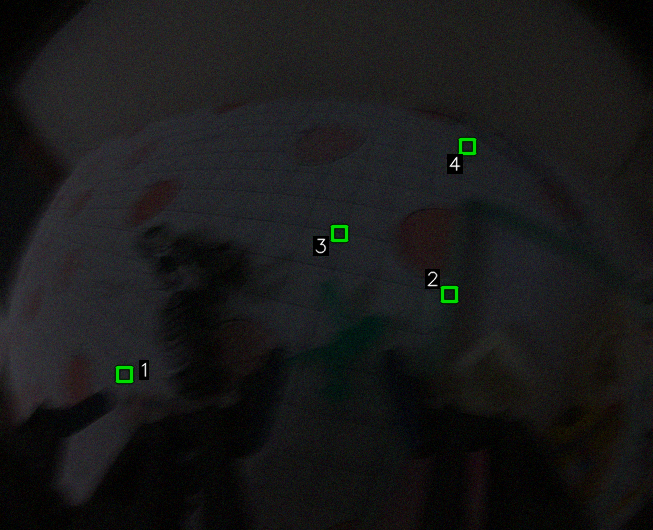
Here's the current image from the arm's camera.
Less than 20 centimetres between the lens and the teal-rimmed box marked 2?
yep
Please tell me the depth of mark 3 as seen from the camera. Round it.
Its depth is about 17 centimetres.
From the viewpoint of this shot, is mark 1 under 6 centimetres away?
nope
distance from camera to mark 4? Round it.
Roughly 21 centimetres.
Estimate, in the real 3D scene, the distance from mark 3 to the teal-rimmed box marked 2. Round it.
roughly 9 centimetres
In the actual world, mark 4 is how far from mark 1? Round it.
The distance is about 39 centimetres.
